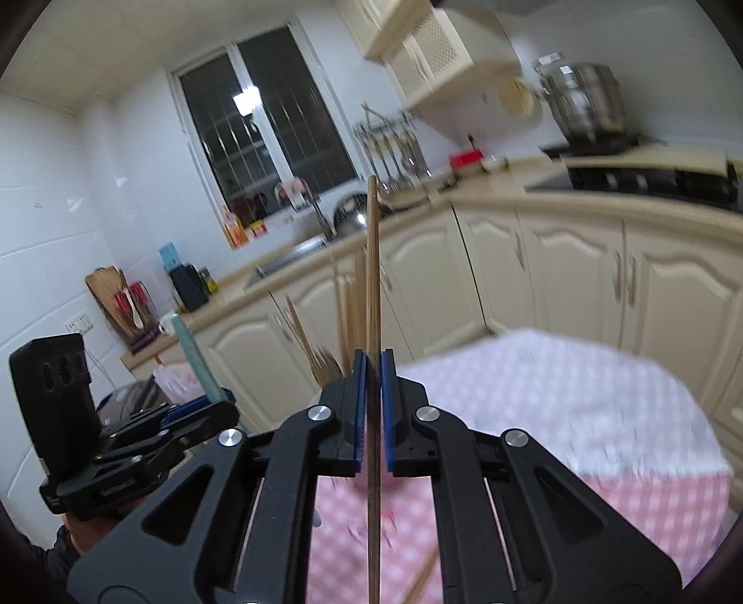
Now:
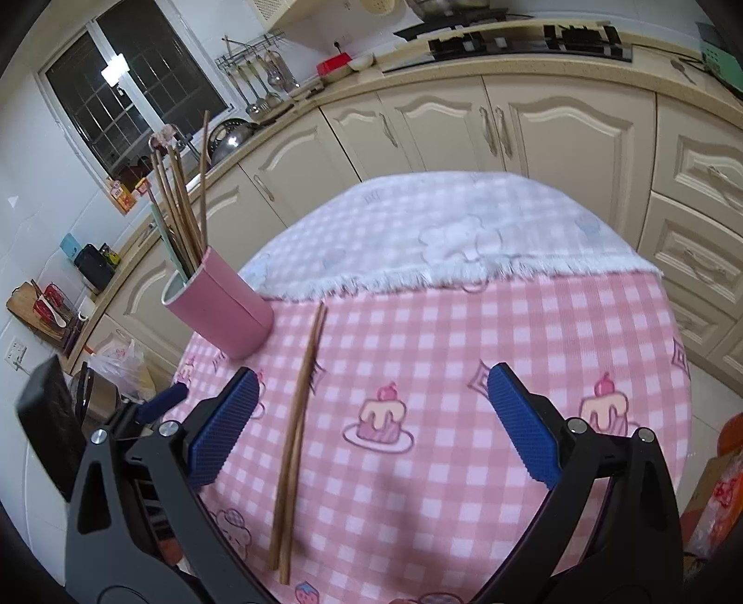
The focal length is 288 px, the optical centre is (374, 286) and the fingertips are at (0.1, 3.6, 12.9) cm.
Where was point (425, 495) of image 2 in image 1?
out of view
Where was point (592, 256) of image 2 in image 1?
[694, 461]
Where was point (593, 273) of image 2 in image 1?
[690, 476]
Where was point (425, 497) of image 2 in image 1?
out of view
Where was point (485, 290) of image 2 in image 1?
[614, 488]
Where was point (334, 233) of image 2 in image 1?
[486, 388]
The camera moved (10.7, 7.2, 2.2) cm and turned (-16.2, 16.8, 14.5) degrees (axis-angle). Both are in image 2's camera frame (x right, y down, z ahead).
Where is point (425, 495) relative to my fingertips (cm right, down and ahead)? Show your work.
Match in image 1: out of view, so can't triangulate
Depth ~ 14.1 cm
Right of the camera ~ 3.1 cm
Down from the camera ~ 12.9 cm
Offset = (right, down, depth) - fingertips = (3.1, 12.9, 14.1) - (0.1, 3.6, 12.9) = (3.0, 9.3, 1.2) cm
Would closing now pinch that exact spot? no
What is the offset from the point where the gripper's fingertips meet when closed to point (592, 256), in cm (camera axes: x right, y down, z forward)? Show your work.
Match in image 1: (694, 461)
Lens distortion: too large to triangulate
Depth ~ 18.5 cm
Right of the camera ~ 17.9 cm
Down from the camera ~ -2.4 cm
Offset = (right, down, depth) - fingertips = (17.9, -2.4, 18.5) - (0.1, 3.6, 12.9) = (17.8, -6.0, 5.6) cm
Would closing now pinch that exact spot? no
